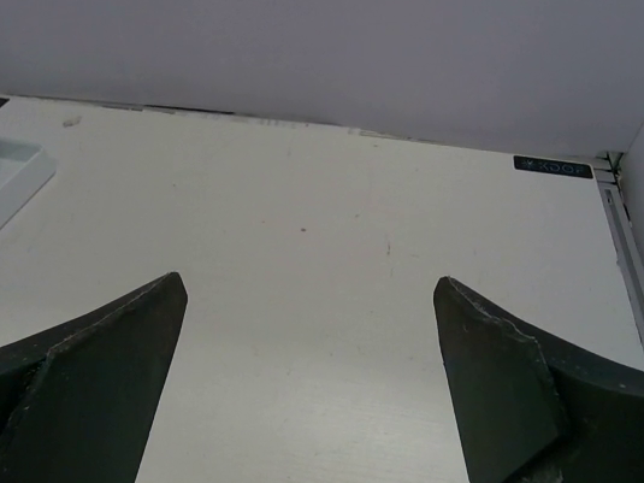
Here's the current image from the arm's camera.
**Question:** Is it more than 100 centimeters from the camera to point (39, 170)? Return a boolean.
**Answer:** false

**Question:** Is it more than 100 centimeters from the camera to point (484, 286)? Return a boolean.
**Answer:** false

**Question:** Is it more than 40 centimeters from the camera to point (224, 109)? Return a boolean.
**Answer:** true

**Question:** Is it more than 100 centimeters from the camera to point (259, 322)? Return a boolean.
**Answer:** false

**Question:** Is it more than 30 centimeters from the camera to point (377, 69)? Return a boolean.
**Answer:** true

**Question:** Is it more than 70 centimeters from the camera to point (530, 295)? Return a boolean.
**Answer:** false

